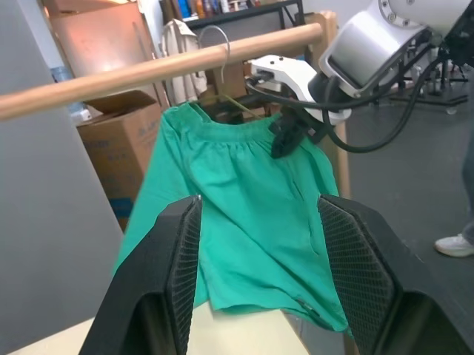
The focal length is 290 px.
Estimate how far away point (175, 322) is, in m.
0.065
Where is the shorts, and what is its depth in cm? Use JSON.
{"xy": [244, 215], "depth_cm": 41.1}
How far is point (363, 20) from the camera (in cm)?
27.3
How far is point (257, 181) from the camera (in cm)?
40.5
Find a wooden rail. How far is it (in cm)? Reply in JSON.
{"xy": [159, 69], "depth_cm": 35.5}
